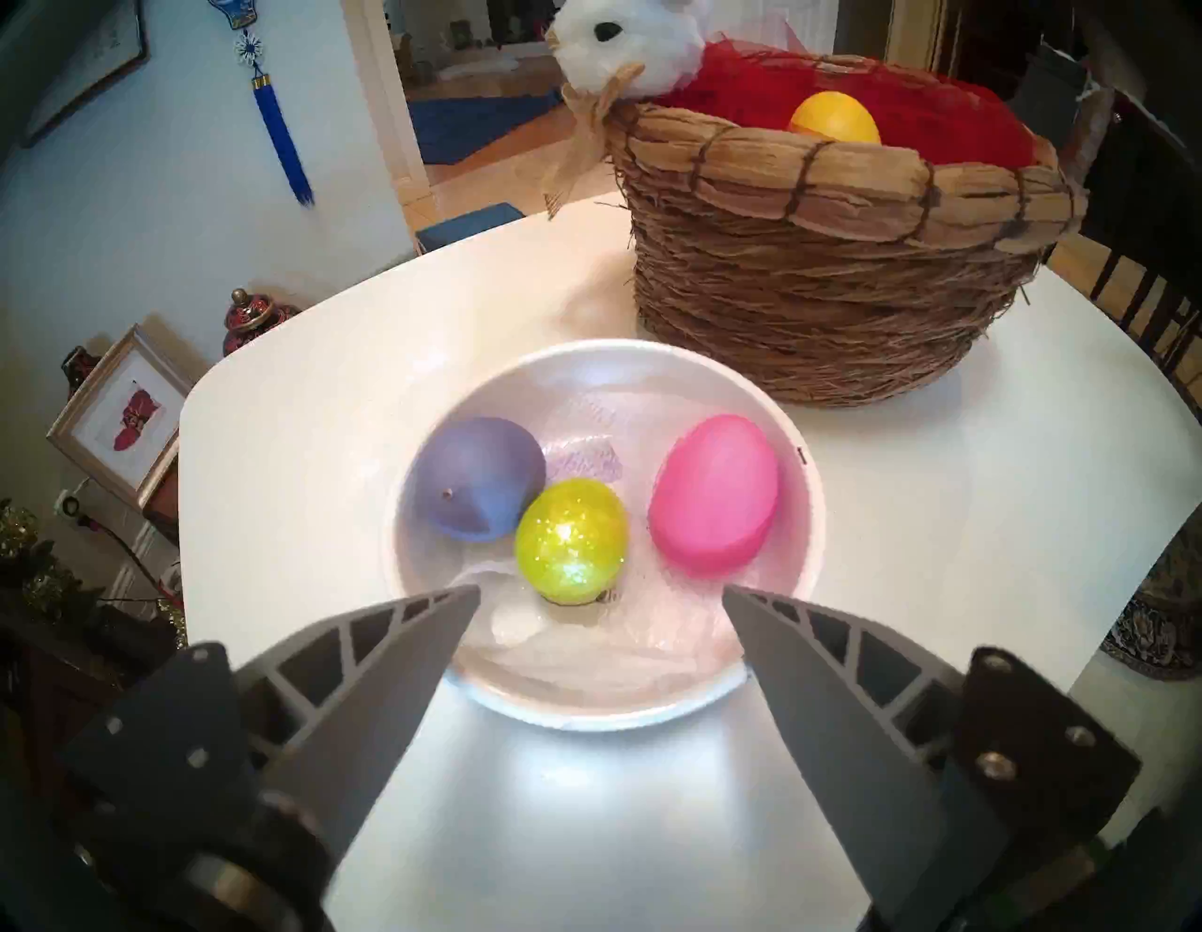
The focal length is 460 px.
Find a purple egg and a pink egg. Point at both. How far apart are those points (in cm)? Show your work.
Purple egg: pixel (481, 467), depth ≈ 14.1 cm
Pink egg: pixel (715, 493), depth ≈ 13.8 cm
Difference across the image ≈ 7.2 cm
Depth difference = 14.1 − 13.8 = 0.3 cm
Distance = √(difference across the image² + depth difference²) = √(7.2² + 0.3²) = 7.2 cm
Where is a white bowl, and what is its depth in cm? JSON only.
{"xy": [527, 393], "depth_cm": 18.3}
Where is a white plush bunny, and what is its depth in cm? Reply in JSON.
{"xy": [603, 37], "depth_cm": 14.9}
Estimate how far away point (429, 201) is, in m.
2.338
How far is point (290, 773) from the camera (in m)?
0.053
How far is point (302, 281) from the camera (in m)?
1.147
